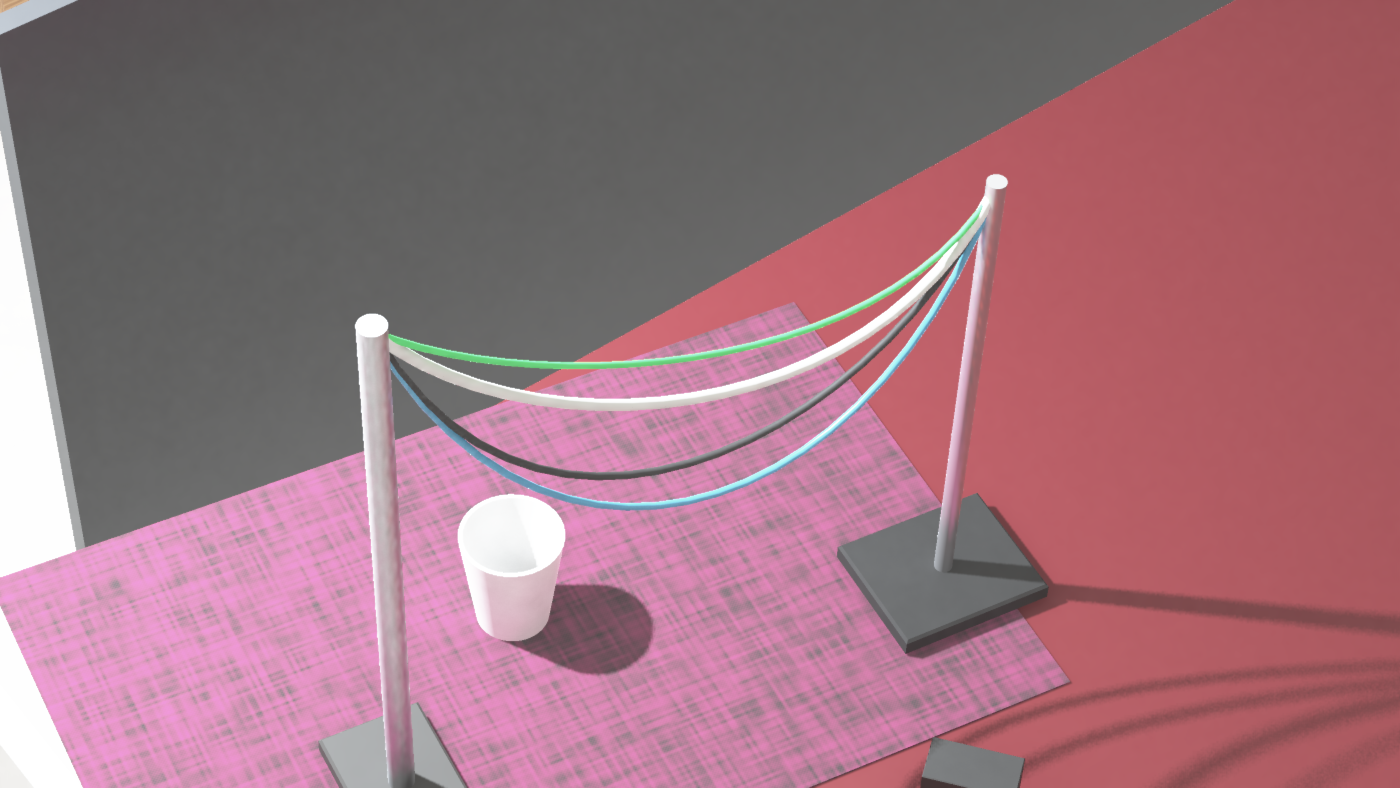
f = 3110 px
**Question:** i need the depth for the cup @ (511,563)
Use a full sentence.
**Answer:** From where the picture was taken, the cup @ (511,563) is about 2.20 meters away.

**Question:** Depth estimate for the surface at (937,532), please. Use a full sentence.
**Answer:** The surface at (937,532) lies at roughly 2.24 meters from the camera.

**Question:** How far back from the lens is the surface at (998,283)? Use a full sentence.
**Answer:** Measured from the camera, the surface at (998,283) is 2.44 meters away.

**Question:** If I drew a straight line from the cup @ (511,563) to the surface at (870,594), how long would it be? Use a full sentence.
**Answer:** Going straight from the cup @ (511,563) to the surface at (870,594) covers 0.25 meters.

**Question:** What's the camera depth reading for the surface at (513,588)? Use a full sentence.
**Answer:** In camera coordinates, the surface at (513,588) has a depth of 2.12 meters.

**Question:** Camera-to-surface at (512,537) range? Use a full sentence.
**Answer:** Judging by eye, the surface at (512,537) is 2.18 meters from the camera.

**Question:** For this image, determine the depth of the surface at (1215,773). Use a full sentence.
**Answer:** The camera's distance to the surface at (1215,773) comes out to 2.13 meters.

